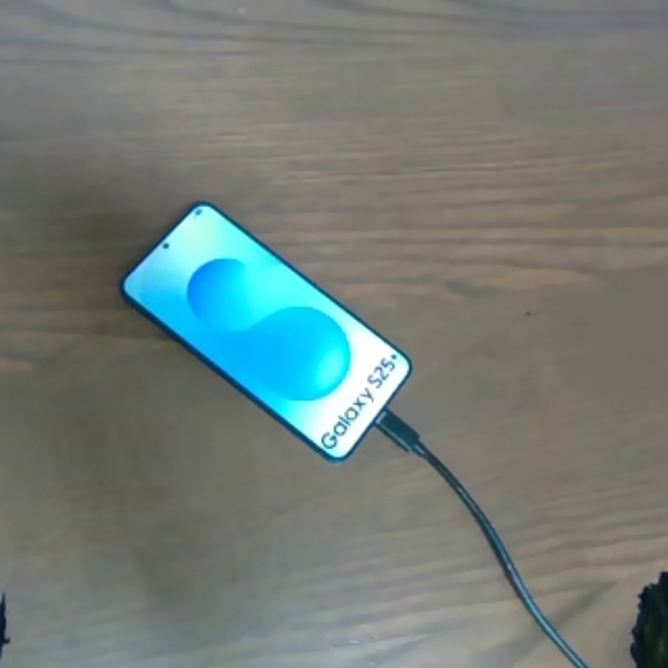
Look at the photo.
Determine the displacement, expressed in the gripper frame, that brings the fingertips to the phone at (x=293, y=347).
1.4cm left / 7.8cm down / 27.2cm forward
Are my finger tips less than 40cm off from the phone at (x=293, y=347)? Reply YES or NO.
YES
